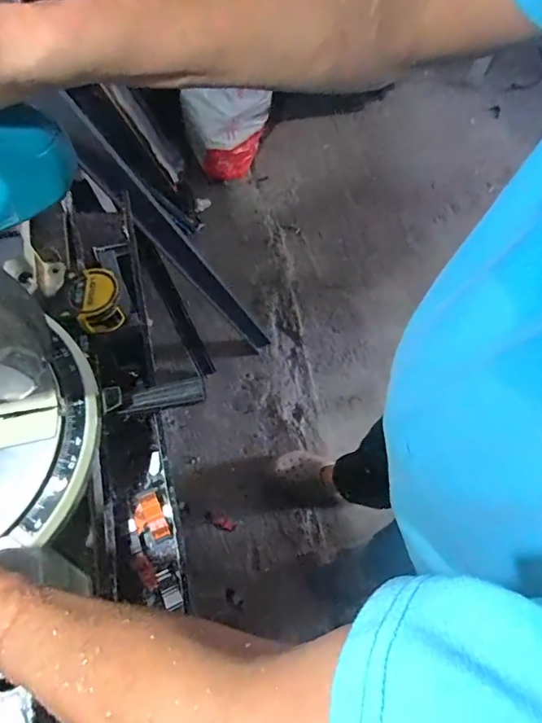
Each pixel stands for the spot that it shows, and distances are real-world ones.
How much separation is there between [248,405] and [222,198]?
793 millimetres

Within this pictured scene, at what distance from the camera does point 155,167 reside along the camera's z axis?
169.2 centimetres

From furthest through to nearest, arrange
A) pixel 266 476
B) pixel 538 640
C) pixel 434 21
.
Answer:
pixel 266 476, pixel 434 21, pixel 538 640

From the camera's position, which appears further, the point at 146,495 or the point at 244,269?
the point at 244,269

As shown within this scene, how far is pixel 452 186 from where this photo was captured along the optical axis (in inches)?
72.97

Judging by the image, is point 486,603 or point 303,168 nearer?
point 486,603

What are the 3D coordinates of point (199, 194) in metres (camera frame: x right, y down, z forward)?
(-0.254, -0.593, 1.775)

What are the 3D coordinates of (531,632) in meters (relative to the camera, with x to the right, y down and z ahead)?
(0.072, 0.074, 0.137)

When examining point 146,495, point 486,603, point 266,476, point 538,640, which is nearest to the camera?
point 538,640

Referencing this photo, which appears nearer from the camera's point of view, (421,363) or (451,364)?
(451,364)

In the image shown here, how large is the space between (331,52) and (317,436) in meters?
1.195

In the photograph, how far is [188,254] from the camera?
1569 mm

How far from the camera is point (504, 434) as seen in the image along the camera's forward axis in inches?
11.35

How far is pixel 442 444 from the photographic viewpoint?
14.92 inches

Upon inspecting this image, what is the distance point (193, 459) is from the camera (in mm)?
1384

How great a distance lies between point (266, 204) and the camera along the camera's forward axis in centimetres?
181.1

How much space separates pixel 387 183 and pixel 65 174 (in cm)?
174.4

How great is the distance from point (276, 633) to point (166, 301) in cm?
95.2

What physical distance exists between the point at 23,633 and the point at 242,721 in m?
0.174

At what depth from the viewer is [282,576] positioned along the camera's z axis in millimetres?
1274

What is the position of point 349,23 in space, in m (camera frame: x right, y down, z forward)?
(0.048, -0.208, 0.306)

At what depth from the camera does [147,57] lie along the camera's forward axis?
0.284 meters

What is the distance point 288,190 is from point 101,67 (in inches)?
64.93
